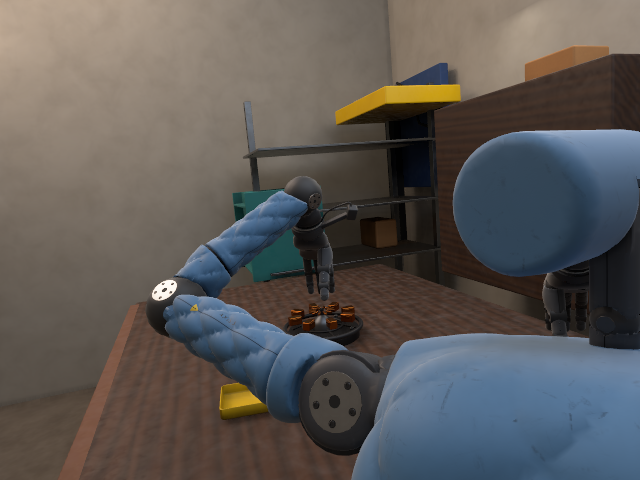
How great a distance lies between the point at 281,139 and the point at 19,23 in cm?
176.9

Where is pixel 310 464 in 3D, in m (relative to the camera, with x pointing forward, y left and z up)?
(0.843, 0.019, -0.445)

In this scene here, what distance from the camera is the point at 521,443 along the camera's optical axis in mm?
257

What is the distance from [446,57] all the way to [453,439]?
9.560 ft

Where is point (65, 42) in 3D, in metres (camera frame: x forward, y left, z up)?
(2.714, 1.624, 1.260)

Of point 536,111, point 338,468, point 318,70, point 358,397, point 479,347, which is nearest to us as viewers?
point 479,347

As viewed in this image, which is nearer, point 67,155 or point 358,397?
point 358,397

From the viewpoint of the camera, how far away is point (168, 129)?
2.960 metres

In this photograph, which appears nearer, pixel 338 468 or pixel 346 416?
pixel 346 416

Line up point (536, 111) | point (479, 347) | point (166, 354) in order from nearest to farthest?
point (479, 347) → point (166, 354) → point (536, 111)

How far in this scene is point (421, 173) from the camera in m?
3.001

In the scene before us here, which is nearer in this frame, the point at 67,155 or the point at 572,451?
the point at 572,451

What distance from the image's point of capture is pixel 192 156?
9.934 ft

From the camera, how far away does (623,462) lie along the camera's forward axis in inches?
9.06

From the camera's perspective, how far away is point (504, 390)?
28.5 cm

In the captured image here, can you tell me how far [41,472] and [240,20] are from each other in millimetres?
2976

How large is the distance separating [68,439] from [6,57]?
2312mm

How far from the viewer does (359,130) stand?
3.406 m

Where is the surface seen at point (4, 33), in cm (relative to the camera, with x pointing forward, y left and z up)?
(260.9, 193.6, 126.7)

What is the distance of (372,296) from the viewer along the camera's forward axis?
1972mm

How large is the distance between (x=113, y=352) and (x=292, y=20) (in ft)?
8.678

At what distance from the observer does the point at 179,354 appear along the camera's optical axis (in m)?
1.476

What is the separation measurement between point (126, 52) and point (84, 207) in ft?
3.509
